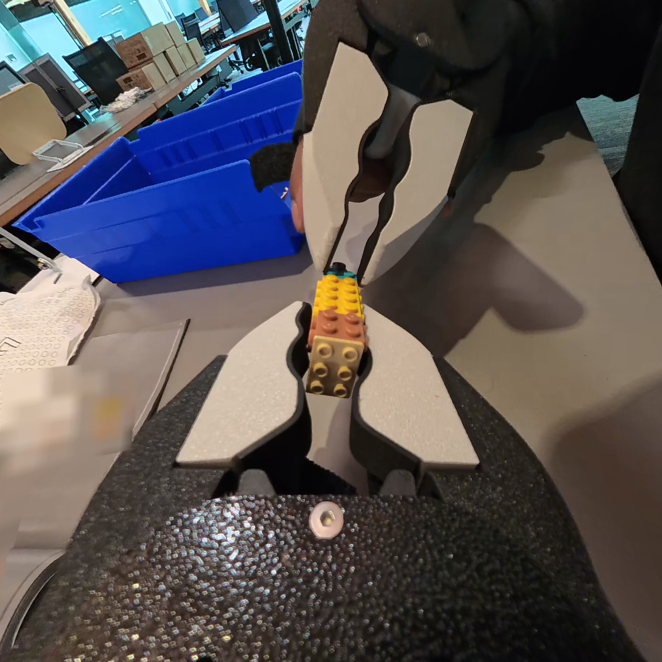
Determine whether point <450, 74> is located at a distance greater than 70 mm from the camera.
Yes

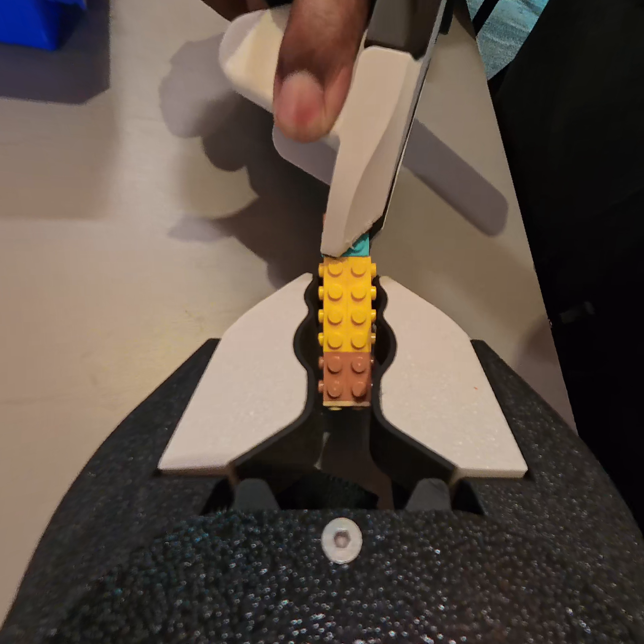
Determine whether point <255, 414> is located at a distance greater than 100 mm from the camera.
No

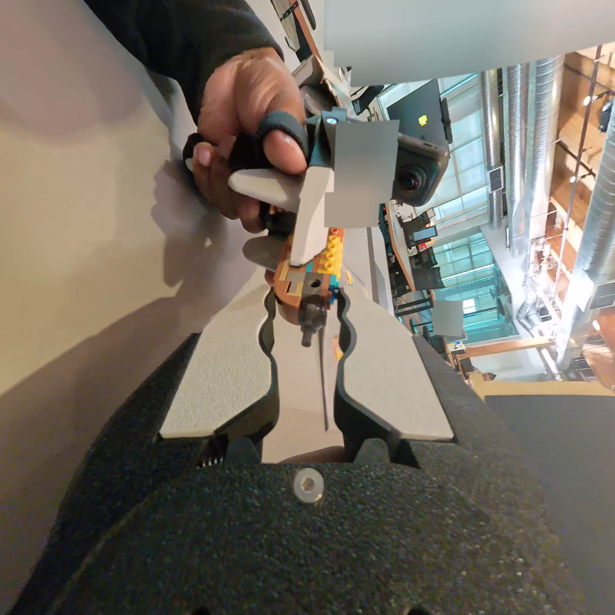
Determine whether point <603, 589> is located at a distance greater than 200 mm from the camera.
Yes

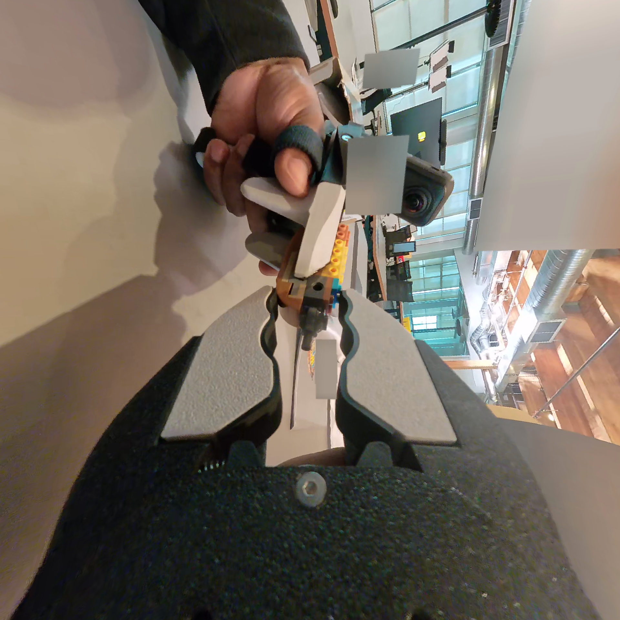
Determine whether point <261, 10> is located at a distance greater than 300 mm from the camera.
No

